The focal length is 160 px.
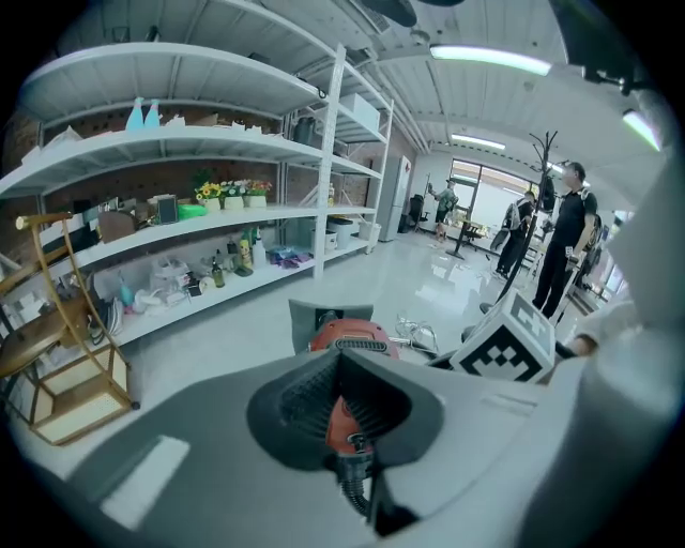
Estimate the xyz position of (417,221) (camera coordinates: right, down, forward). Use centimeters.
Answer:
(228.4, -166.8, 437.5)

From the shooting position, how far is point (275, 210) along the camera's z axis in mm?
923

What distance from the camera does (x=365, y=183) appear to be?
8.405ft

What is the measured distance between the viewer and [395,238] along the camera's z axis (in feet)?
10.821

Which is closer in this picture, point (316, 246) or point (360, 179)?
point (316, 246)

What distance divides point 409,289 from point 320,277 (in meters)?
0.815

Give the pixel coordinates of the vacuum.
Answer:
(348,335)

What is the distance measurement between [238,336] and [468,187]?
6.227m

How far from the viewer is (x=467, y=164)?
3.561 meters

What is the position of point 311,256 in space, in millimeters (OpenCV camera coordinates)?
(-261, -191, 1450)

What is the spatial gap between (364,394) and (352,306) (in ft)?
1.301

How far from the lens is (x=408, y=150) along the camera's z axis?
3.484 m

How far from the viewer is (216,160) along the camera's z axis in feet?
2.853

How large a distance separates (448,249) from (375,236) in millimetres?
2172

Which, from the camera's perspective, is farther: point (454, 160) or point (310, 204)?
point (454, 160)

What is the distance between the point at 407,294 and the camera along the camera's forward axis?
1329mm

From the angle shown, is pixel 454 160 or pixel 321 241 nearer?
pixel 321 241

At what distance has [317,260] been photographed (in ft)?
4.329
